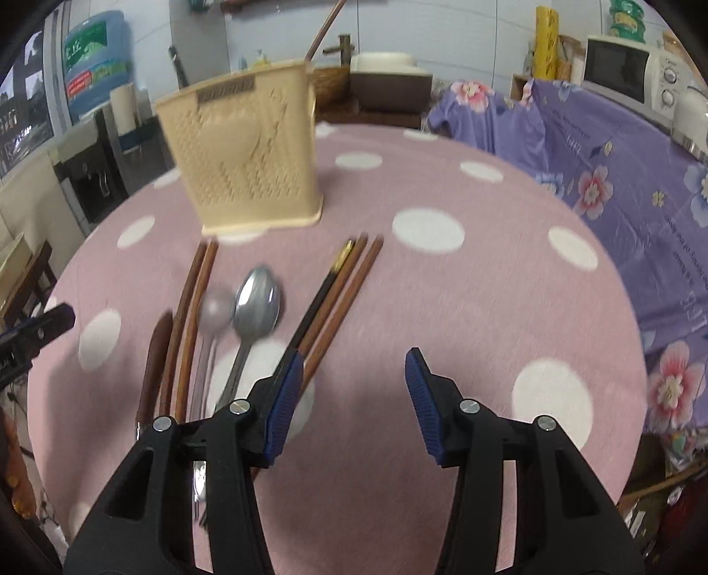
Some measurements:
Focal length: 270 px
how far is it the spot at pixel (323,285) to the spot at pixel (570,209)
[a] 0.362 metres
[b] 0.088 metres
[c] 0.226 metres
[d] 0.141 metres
[a] 0.362 metres
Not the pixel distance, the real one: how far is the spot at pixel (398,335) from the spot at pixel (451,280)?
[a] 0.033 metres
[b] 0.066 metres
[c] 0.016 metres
[b] 0.066 metres
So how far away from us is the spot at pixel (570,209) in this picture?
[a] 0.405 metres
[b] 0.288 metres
[b] 0.288 metres
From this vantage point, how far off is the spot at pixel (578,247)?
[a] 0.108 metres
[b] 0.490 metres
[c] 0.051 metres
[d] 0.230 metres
[d] 0.230 metres
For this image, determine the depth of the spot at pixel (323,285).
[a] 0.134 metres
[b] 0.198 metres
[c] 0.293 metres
[b] 0.198 metres
